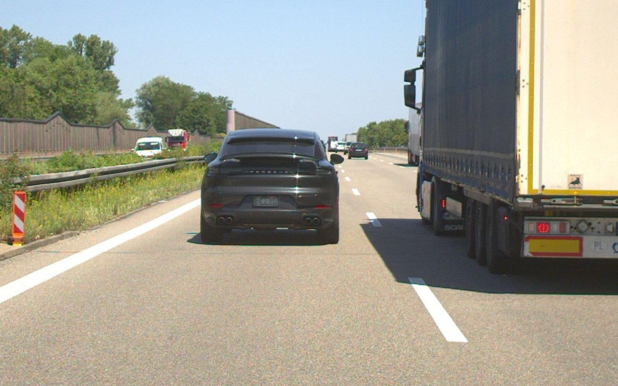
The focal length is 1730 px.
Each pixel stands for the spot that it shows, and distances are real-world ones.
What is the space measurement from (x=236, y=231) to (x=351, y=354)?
10826 millimetres

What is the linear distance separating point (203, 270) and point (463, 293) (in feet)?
12.4

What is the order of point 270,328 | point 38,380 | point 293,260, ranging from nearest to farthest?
point 38,380 → point 270,328 → point 293,260

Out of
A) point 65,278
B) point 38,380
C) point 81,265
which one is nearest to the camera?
point 38,380

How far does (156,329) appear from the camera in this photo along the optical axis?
1340 centimetres

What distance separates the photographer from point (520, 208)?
58.3 feet

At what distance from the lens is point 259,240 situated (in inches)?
994

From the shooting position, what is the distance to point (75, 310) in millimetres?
14891

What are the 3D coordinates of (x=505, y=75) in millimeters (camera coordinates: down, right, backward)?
(-1283, 2162, -19026)

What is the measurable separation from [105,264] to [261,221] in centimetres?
314

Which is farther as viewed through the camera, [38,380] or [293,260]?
[293,260]

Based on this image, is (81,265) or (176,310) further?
(81,265)

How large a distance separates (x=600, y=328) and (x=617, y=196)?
1813mm

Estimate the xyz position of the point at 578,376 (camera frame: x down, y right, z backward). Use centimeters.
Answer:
(115, 171, -1097)

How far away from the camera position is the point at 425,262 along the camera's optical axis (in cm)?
2100

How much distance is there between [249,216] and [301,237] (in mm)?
3773

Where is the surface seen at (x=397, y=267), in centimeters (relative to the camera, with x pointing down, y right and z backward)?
(86, 102, -2008)

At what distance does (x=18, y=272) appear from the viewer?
1868cm

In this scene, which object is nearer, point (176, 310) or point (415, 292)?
point (176, 310)

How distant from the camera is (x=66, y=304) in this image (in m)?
15.3

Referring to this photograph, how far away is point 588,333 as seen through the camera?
43.8 ft

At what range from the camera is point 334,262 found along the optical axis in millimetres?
20521

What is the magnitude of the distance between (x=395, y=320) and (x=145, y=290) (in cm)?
340
